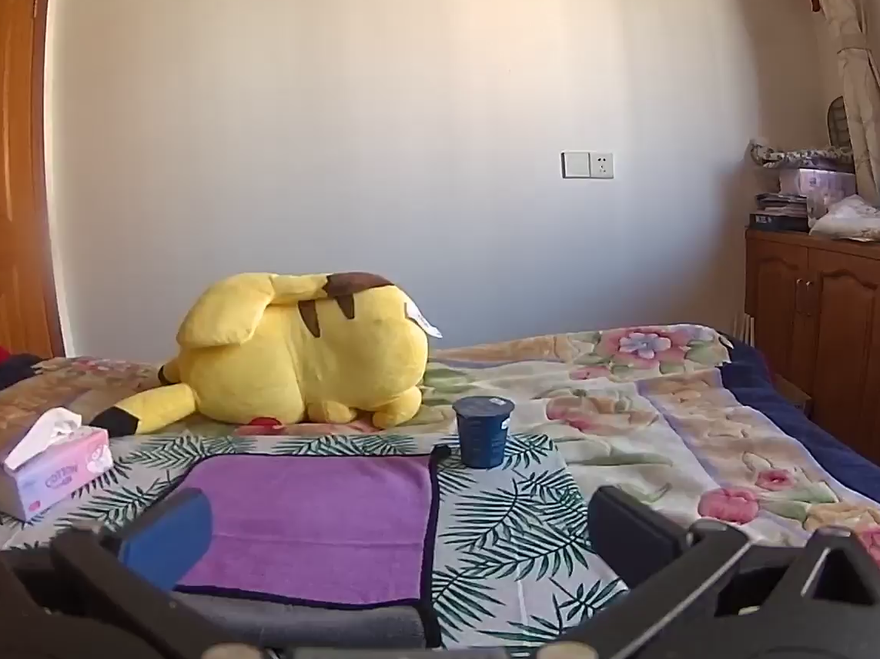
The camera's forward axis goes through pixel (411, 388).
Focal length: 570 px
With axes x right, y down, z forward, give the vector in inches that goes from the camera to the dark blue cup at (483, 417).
(3.4, 2.5, 24.0)
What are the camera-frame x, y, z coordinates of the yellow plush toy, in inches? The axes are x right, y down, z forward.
(-4.6, -0.6, 32.6)
